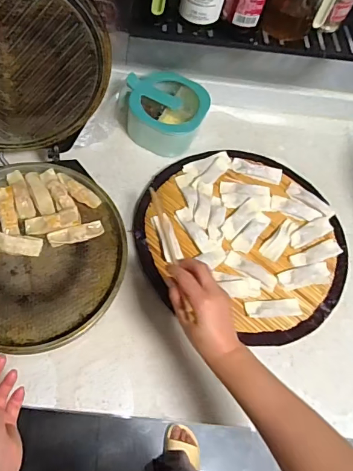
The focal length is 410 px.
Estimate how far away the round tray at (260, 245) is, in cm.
70.6
